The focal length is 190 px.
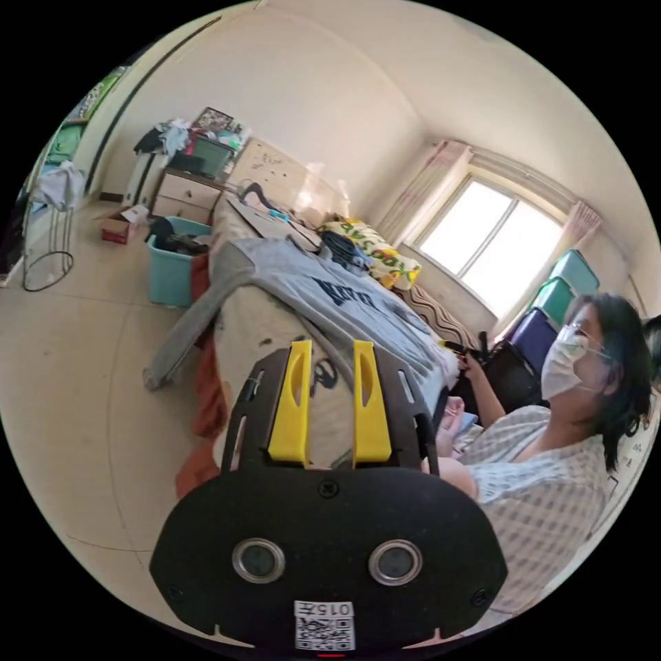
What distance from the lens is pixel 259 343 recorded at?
0.300 metres

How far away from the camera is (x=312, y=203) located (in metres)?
2.320

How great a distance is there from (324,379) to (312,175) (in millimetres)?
2829

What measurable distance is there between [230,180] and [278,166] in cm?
61.1

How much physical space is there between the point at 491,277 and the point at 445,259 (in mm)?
702

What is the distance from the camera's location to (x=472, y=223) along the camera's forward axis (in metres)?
2.064

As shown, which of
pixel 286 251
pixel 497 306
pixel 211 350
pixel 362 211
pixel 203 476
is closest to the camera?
pixel 203 476

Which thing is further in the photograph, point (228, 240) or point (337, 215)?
point (337, 215)

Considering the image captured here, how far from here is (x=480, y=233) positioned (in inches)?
78.61

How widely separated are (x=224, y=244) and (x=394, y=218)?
9.104 ft

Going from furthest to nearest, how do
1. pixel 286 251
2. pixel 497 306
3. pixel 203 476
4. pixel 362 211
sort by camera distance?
1. pixel 362 211
2. pixel 497 306
3. pixel 286 251
4. pixel 203 476

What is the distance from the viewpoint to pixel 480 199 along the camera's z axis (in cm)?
193.0

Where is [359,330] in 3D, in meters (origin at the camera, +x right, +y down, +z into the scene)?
(0.063, -0.015, 0.445)

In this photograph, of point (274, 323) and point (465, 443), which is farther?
point (465, 443)

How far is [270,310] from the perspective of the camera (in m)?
0.349

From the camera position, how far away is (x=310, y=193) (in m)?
2.197

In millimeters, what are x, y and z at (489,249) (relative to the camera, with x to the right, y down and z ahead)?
(2131, -1182, 1934)

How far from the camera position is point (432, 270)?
2.299 m

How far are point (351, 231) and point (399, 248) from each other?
3.118 ft

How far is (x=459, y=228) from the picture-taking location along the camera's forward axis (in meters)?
2.200

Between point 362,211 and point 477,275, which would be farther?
point 362,211

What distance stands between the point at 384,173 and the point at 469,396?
330.6cm

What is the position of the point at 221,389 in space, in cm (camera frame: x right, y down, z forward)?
(-22.4, 10.5, 34.6)
